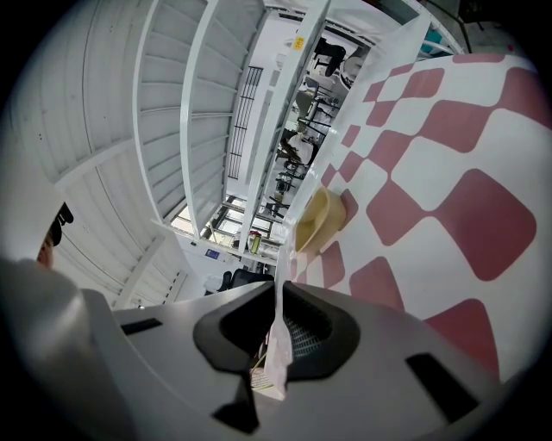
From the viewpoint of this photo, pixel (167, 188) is 977 mm away.
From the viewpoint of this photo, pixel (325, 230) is 246 mm away.
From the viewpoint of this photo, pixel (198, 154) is 717 mm away.
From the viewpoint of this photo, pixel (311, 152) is 1956 mm away.
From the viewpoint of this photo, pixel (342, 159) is 312 mm away.
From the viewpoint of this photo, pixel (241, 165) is 6532 mm away.
